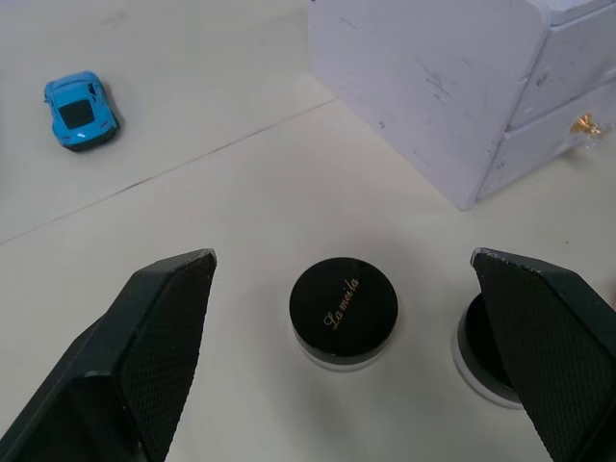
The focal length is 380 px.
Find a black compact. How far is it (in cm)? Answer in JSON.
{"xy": [345, 307], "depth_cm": 17.7}
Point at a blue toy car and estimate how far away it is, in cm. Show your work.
Location: (80, 107)
Opposite edges: (53, 120), (106, 102)
Span in the image = sqrt((106 - 53)**2 + (120 - 102)**2) = 56 px
Actual span ~ 4.1 cm
Depth = focal length * actual span / span in the image = 380 * 4.1 / 56 = 27.8 cm
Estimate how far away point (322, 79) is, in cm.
32.1
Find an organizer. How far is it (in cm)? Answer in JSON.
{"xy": [453, 86], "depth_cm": 19.9}
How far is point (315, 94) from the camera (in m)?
0.318
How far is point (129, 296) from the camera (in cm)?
6.9
